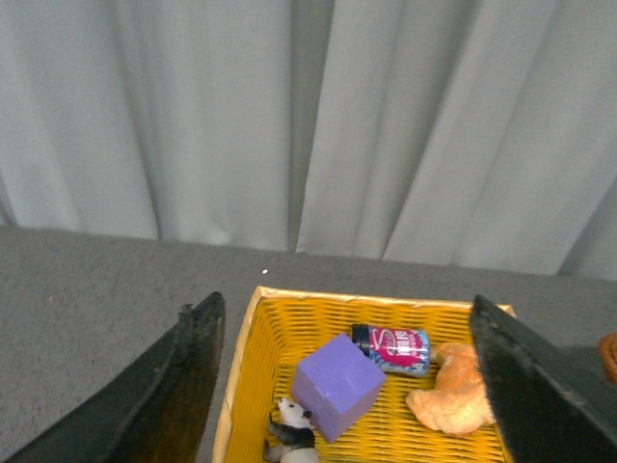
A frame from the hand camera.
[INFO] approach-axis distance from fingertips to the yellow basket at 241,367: 6.1 in
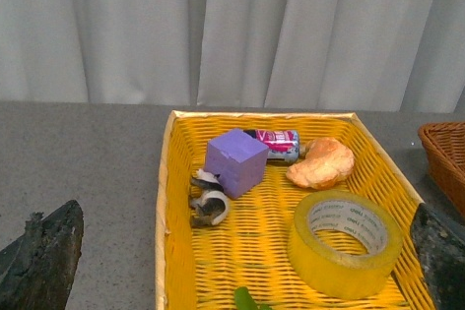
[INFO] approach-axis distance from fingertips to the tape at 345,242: 10.1 in
